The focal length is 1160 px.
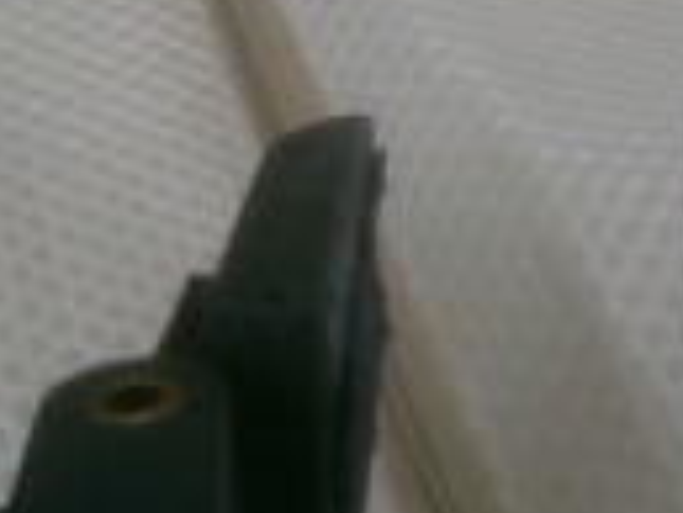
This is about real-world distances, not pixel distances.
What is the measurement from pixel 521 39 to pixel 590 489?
0.233ft

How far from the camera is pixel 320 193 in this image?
9.0cm

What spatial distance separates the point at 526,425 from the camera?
15.0 centimetres

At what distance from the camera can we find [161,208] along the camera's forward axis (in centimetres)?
17.4

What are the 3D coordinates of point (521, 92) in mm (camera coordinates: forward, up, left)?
(173, 25, -28)

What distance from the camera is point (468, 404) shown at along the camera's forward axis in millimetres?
153

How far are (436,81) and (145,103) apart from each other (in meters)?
0.046

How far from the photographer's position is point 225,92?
0.181m

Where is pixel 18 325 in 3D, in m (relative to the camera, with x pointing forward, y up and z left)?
(0.167, -0.009, 0.045)

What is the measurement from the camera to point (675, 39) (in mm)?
175

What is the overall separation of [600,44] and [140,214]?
2.96 inches

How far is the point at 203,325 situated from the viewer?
2.93 inches

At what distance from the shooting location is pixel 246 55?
0.602 ft

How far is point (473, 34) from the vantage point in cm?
17.9

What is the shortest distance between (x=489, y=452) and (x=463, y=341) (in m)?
0.015

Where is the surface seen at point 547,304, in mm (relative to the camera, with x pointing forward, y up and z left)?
(157, -6, -28)

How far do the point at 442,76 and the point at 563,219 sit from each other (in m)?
0.031
